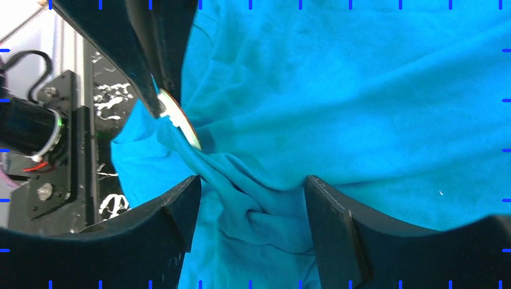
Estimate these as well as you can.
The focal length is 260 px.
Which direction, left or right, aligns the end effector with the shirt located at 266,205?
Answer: right
